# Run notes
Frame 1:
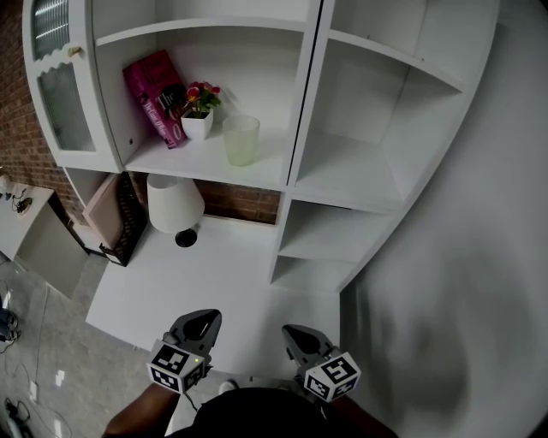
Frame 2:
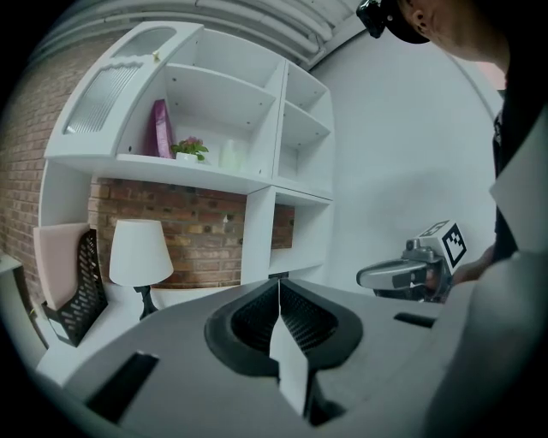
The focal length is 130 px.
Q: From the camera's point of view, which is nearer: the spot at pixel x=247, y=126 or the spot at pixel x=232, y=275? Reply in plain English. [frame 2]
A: Measured from the camera, the closer of the spot at pixel x=247, y=126 and the spot at pixel x=232, y=275 is the spot at pixel x=247, y=126.
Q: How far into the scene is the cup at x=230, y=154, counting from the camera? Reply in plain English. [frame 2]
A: The camera sees the cup at x=230, y=154 at a depth of 338 millimetres.
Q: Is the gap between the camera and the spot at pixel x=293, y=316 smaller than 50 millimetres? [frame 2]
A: no
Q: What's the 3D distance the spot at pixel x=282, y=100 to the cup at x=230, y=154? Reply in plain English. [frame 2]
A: The spot at pixel x=282, y=100 and the cup at x=230, y=154 sit about 277 millimetres from each other.
